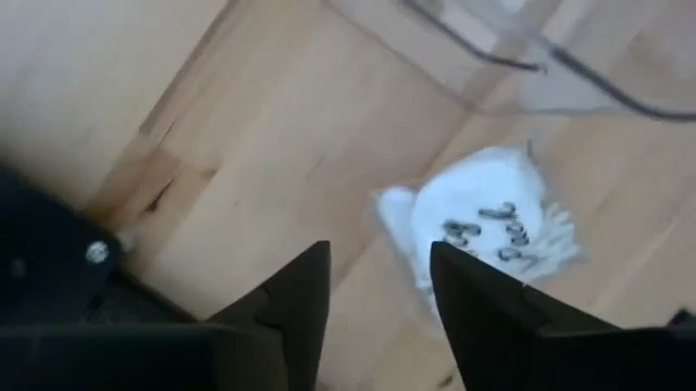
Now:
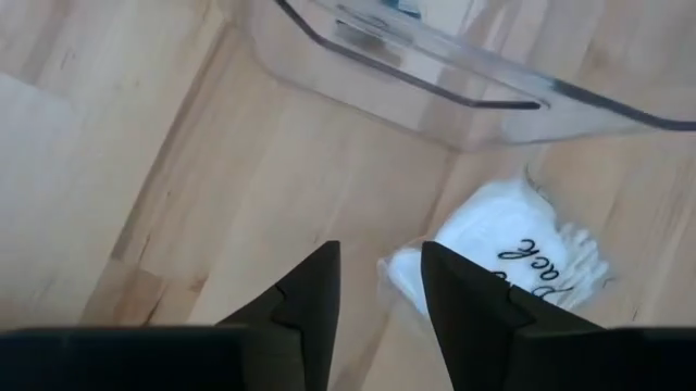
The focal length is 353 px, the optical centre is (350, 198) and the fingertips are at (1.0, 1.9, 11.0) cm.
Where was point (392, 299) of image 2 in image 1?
[376, 230]
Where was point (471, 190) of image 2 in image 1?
[474, 148]
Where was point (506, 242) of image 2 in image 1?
[489, 202]
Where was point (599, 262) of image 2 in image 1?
[572, 244]
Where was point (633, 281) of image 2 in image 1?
[600, 269]
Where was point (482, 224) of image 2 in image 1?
[473, 181]
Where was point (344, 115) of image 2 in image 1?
[374, 51]
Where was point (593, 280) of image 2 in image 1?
[561, 258]
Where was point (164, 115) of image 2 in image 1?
[209, 9]
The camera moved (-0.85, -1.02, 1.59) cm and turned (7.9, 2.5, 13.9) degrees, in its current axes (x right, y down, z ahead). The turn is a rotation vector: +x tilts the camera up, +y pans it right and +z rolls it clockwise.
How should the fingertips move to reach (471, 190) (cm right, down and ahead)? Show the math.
In image 1: (474, 148)
Lens distortion: small
Corrected for the turn = (474, 148) rotated by (-7.9, -2.5, -13.9) degrees = (446, 171)
Disparity in x = 446 - 471 = -25 px
Pixels from centre = 446 - 350 = 96 px
Depth = (focal length * move right - pixels from centre * move ahead) / disparity = (353 * (-0.85) - 96 * 1.59) / (-25) = (-300.05 - 152.64) / (-25) = -452.69 / (-25) = 18.1 cm
Right of the camera = (x - centre x) * depth / focal length = (471 - 350) * 18.1 / 353 = 6.2 cm
Down from the camera = (y - centre y) * depth / focal length = (190 - 198) * 18.1 / 353 = -0.4 cm
Offset = (right, down, depth) - fingertips = (6.2, -0.4, 18.1) - (1.0, 1.9, 11.0) = (5.2, -2.3, 7.1) cm
Would closing now pinch that exact spot? no
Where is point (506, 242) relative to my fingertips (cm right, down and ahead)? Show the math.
In image 1: (489, 202)
Lens distortion: small
Corrected for the turn = (489, 202) rotated by (-7.9, -2.5, -13.9) degrees = (475, 219)
Disparity in x = 475 - 506 = -31 px
Pixels from centre = 475 - 350 = 125 px
Depth = (focal length * move right - pixels from centre * move ahead) / disparity = (353 * (-0.85) - 125 * 1.59) / (-31) = (-300.05 - 198.75) / (-31) = -498.8 / (-31) = 16.1 cm
Right of the camera = (x - centre x) * depth / focal length = (506 - 350) * 16.1 / 353 = 7.1 cm
Down from the camera = (y - centre y) * depth / focal length = (242 - 198) * 16.1 / 353 = 2.0 cm
Offset = (right, down, depth) - fingertips = (7.1, 2.0, 16.1) - (1.0, 1.9, 11.0) = (6.1, 0.1, 5.1) cm
Would closing now pinch that exact spot? no
